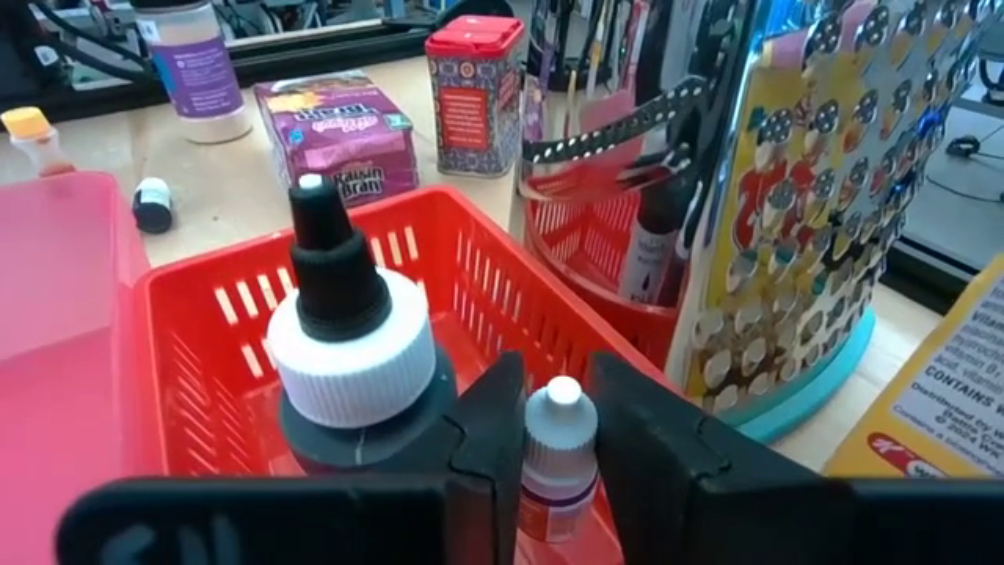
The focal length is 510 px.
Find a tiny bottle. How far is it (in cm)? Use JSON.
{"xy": [33, 132], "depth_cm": 25.2}
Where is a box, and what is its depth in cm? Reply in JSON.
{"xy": [336, 124], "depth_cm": 28.0}
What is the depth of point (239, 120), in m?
0.37
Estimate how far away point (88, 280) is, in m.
0.21
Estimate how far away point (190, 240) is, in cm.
27.4
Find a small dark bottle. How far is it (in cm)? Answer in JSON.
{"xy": [367, 377], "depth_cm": 7.7}
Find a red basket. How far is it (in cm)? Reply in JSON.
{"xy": [504, 306], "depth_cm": 17.8}
